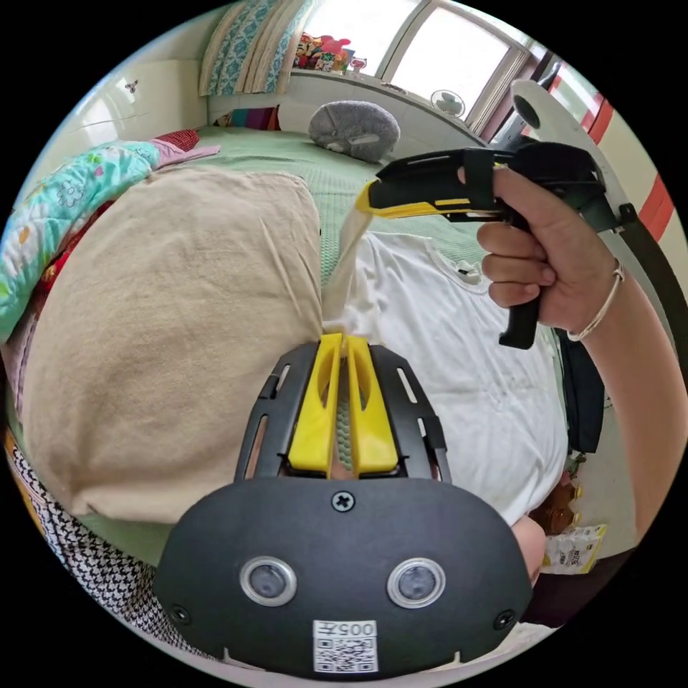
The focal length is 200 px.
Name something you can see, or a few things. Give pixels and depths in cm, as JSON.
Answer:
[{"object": "shirt", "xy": [459, 351], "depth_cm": 28.1}]

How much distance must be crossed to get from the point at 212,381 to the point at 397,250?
35.4cm

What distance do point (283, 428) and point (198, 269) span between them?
135 millimetres

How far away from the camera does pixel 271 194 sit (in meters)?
0.181

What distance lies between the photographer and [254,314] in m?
0.141

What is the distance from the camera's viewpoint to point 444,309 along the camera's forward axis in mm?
310

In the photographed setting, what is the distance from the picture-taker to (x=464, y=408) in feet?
0.801

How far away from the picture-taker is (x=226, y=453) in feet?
0.351

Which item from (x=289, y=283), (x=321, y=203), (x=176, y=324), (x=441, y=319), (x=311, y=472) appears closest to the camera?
(x=311, y=472)

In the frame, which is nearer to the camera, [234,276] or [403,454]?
[403,454]

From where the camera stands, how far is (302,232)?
0.598 feet

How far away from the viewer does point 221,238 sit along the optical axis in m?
0.135

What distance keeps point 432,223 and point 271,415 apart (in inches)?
25.19

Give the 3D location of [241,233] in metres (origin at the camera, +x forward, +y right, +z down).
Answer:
(0.147, -0.094, -0.101)

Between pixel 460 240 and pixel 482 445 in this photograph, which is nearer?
pixel 482 445

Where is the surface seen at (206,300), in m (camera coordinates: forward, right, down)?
(0.121, -0.101, -0.033)

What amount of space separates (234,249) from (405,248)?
0.310 metres

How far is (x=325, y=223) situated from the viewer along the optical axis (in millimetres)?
320
